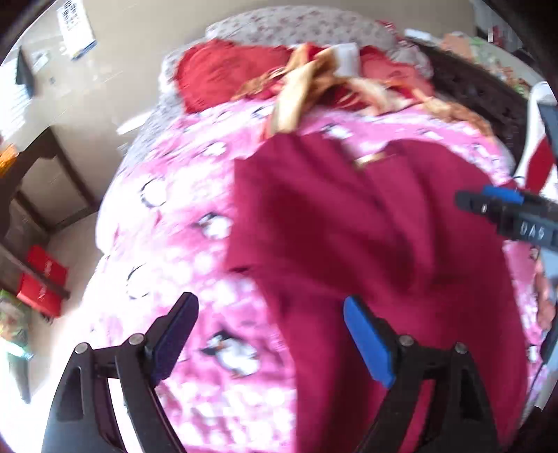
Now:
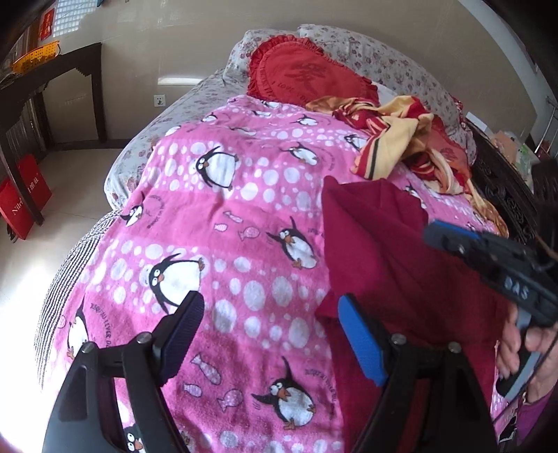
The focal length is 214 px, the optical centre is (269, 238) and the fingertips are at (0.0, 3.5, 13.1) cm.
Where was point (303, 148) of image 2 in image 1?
[215, 142]
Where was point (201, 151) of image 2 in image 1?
[140, 185]
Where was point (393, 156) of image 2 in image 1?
[294, 106]
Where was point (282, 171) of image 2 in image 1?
[195, 171]
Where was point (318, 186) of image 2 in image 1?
[226, 169]
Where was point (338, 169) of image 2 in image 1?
[245, 145]
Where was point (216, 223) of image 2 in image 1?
[156, 233]
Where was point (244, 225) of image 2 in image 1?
[172, 226]
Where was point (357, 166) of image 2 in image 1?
[262, 134]
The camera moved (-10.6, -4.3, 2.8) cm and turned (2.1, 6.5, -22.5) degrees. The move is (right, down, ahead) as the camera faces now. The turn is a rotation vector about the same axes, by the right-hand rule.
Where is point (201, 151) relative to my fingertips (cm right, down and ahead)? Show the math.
Same point in image 1: (140, 185)
Lens distortion: too large to triangulate
Depth by eye ≈ 23.4 cm
Right of the camera ≈ -8.3 cm
Down from the camera ≈ -10.6 cm
Offset = (right, down, depth) - fingertips = (-8.3, -10.6, 23.4) - (0.0, 3.5, 13.1) = (-8.3, -14.1, 10.3) cm
Between the fingers? no
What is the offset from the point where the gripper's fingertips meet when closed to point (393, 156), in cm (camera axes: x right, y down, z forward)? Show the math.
Same point in image 1: (294, 106)
Lens distortion: too large to triangulate
Depth by eye ≈ 25.7 cm
Right of the camera ≈ 18.0 cm
Down from the camera ≈ -11.9 cm
Offset = (right, down, depth) - fingertips = (18.0, -11.9, 25.7) - (0.0, 3.5, 13.1) = (18.0, -15.4, 12.6) cm
Between the fingers? no
